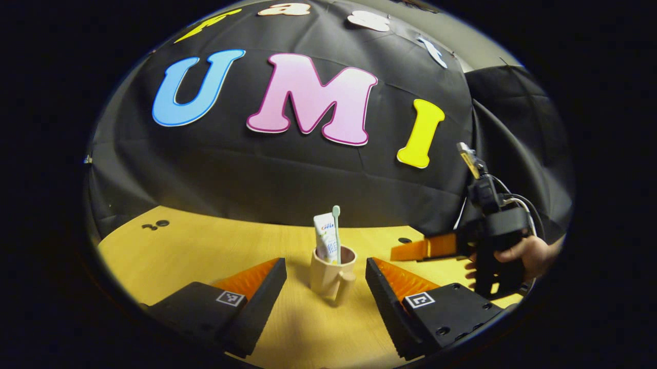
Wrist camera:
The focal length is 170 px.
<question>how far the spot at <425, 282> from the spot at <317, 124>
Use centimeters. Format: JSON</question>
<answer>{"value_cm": 47.2}</answer>
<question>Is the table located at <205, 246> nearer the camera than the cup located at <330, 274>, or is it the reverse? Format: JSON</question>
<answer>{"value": "cup"}</answer>
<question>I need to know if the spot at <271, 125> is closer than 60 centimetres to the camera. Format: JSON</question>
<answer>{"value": true}</answer>
